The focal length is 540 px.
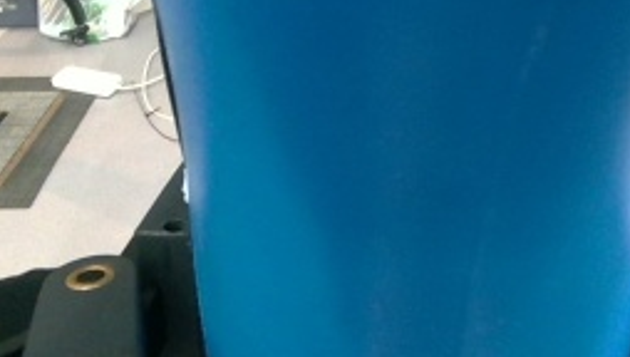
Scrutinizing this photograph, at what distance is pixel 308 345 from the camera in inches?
2.45

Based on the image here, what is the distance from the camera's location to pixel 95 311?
6.9 cm

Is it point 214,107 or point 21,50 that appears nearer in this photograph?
point 214,107

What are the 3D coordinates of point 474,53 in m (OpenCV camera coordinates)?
(0.013, -0.010, 0.043)

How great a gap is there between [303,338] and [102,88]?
190.7 cm

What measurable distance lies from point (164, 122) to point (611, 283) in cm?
166.5

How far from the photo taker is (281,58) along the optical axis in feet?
0.151

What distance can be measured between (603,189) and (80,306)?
0.204 ft

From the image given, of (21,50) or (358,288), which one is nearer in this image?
(358,288)

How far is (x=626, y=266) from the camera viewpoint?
6.1cm

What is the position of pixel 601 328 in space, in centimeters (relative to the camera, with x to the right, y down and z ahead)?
(3.4, 1.8, 6.4)

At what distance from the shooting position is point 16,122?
1.657 metres

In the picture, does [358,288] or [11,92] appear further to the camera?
[11,92]

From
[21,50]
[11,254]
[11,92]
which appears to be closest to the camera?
[11,254]

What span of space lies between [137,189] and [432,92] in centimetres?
144.1

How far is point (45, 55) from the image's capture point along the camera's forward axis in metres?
2.017

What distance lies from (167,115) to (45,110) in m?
0.394

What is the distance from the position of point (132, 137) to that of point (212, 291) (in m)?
1.613

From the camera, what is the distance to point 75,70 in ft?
6.249

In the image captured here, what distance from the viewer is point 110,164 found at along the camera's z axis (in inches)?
58.73

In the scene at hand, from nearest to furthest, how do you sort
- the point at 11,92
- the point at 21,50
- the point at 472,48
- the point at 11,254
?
1. the point at 472,48
2. the point at 11,254
3. the point at 11,92
4. the point at 21,50

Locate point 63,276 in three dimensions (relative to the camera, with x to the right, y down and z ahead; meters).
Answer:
(-0.035, 0.014, 0.076)

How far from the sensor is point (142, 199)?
1.378 m
